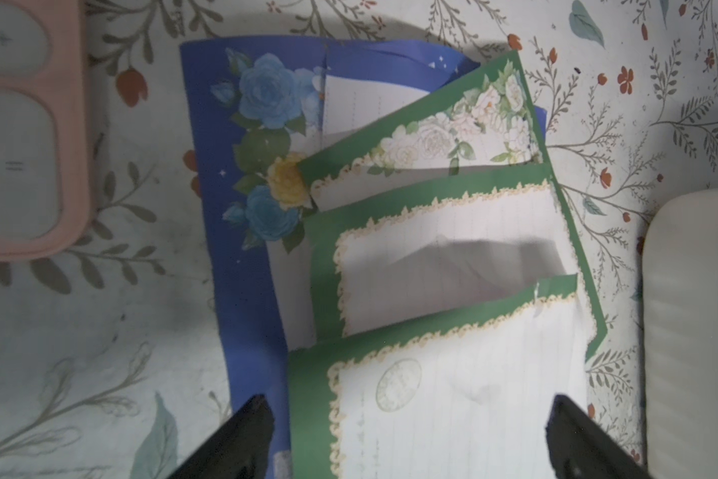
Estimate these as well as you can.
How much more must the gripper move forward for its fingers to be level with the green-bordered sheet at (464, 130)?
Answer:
~8.1 centimeters
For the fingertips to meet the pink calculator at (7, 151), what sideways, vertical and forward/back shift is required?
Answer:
left: 10.2 centimeters, then up: 6.4 centimeters, then forward: 2.2 centimeters
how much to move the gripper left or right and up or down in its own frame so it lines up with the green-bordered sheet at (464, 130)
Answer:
right: 2.4 centimeters, then up: 5.5 centimeters
